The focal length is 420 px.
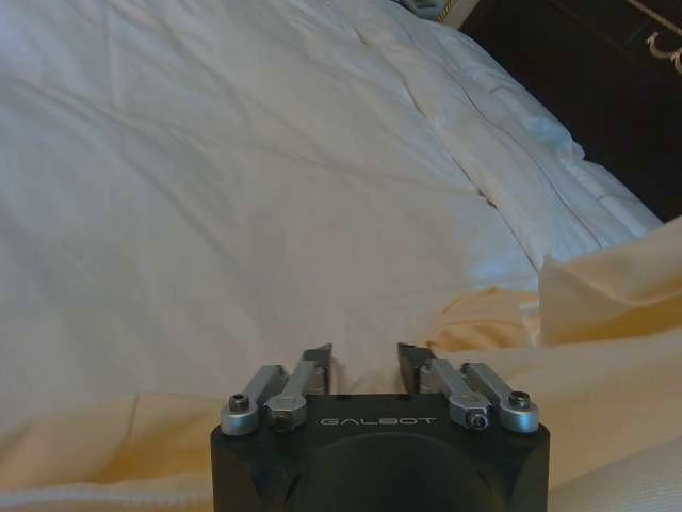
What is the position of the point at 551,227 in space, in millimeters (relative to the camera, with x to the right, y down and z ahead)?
(366, -60, 736)

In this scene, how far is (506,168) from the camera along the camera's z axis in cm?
81.4

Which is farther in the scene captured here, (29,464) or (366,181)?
(366,181)

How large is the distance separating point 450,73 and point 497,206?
570mm

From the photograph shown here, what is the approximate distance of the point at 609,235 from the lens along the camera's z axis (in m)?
0.838

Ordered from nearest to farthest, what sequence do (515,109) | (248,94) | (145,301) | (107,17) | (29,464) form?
(29,464) < (145,301) < (107,17) < (248,94) < (515,109)

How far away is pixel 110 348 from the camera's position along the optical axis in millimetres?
241

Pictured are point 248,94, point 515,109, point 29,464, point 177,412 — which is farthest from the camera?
point 515,109

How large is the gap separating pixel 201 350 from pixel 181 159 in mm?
195

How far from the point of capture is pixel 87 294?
0.253m

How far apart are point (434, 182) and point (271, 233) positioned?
0.380 m

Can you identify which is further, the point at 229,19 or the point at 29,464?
the point at 229,19

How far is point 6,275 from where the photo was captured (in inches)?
9.16

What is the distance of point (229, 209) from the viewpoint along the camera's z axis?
37.4cm

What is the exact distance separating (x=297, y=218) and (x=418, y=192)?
26.0 centimetres

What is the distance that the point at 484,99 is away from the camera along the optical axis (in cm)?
110.1

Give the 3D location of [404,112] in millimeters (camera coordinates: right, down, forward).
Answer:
(120, -293, 821)

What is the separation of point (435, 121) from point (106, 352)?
808 millimetres

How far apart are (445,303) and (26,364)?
37.7 centimetres

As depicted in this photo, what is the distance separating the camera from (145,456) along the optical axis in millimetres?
206

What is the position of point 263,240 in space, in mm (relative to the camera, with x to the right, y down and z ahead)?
(-71, -19, 373)

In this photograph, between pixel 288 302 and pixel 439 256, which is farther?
pixel 439 256

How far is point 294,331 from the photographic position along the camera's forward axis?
0.326m
